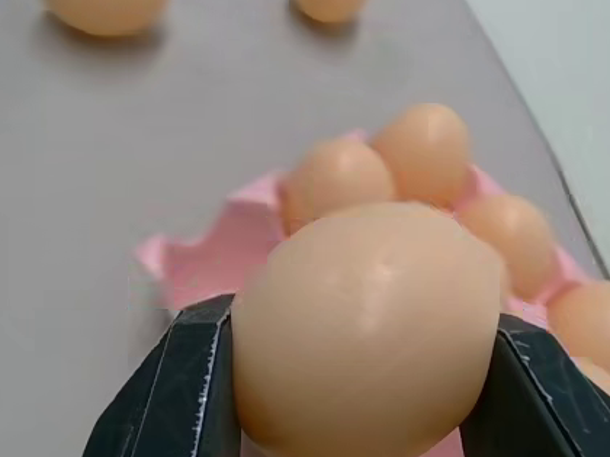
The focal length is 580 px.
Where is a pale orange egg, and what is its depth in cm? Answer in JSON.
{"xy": [356, 279], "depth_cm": 7.9}
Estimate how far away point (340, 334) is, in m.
0.076
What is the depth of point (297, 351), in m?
0.078
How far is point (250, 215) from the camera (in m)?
0.182
